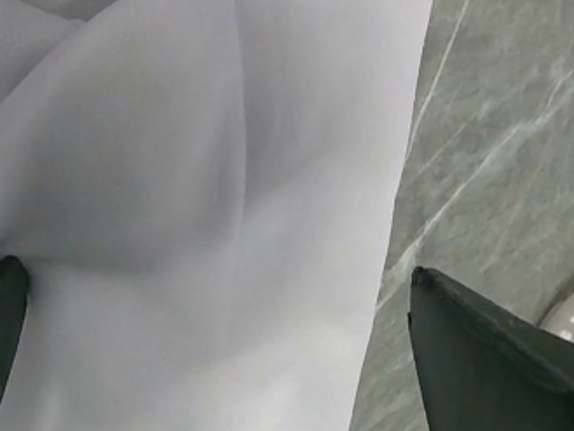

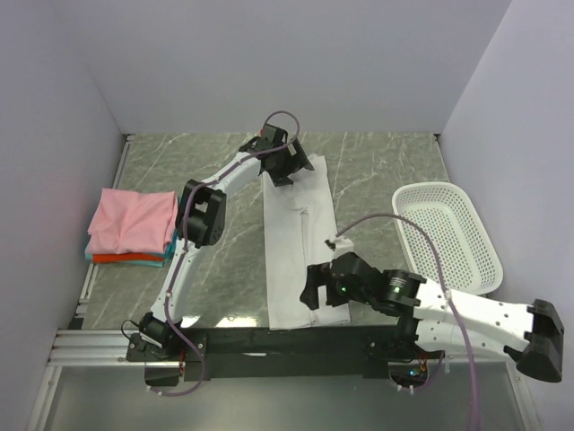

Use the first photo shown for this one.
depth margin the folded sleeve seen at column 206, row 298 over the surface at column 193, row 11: 3.1 centimetres
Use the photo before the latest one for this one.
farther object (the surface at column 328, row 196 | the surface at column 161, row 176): the surface at column 328, row 196
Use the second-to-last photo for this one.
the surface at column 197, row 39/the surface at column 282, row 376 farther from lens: the surface at column 282, row 376
